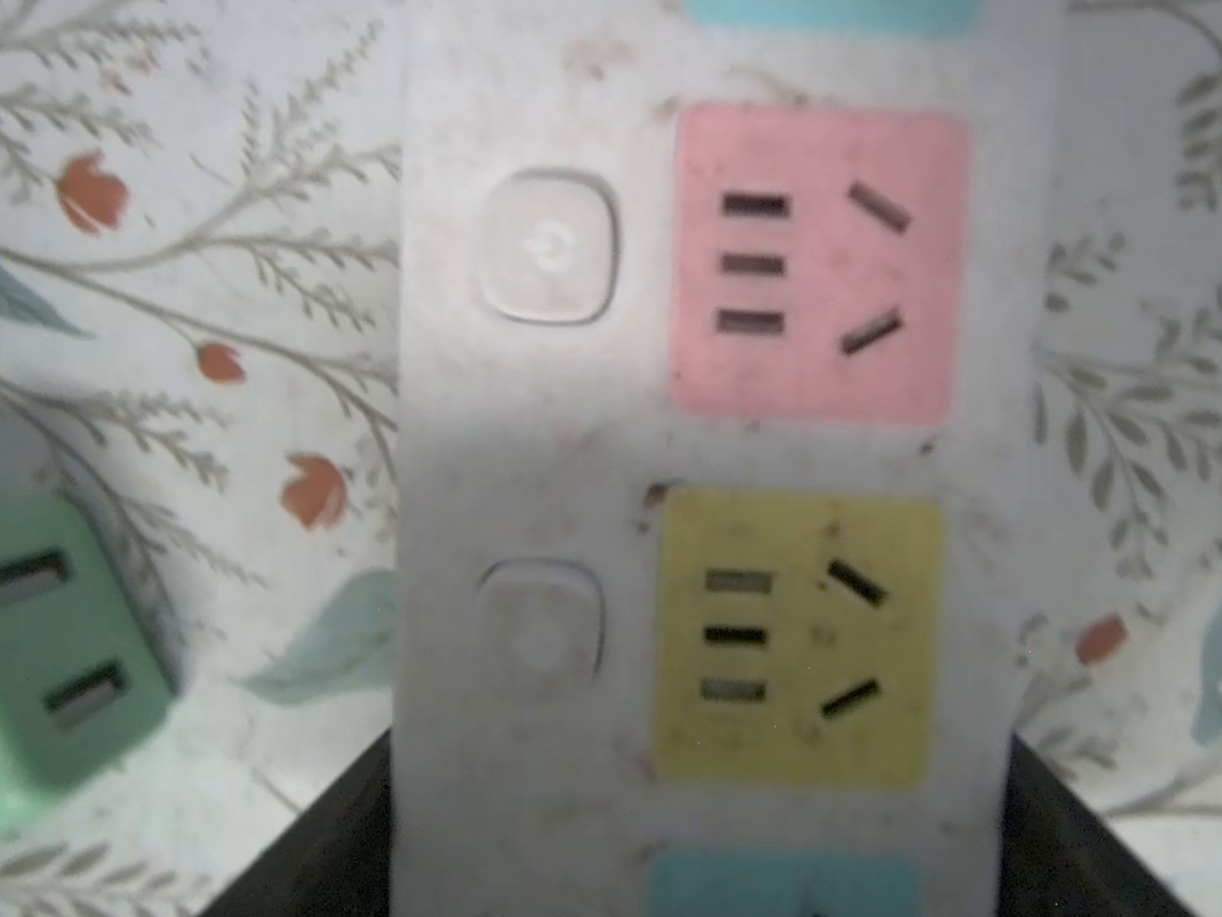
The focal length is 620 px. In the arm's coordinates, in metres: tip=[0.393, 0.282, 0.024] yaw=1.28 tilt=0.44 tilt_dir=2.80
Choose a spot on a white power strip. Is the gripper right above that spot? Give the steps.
White power strip: pixel (721, 299)
Where the gripper would land: (690, 757)
Offset right in the image ≈ 0.003 m
Offset up in the image ≈ 0.062 m
Image right, in the arm's axes = (cos(yaw), sin(yaw)) = (cos(1.28), sin(1.28)) = (0.287, 0.958)
Image up, in the arm's axes = (-sin(yaw), cos(yaw)) = (-0.958, 0.287)
Move = offset right × image right + offset up × image up = 0.003 × (0.287, 0.958) + 0.062 × (-0.958, 0.287) = (-0.059, 0.021) m
New position = tip + move = (0.393, 0.282) + (-0.059, 0.021) = (0.334, 0.303) m
Distance to move = √((-0.059)² + 0.021²) = 0.063 m
Lined up (within 0.02 m)? 0.063 ≥ 0.02, so no
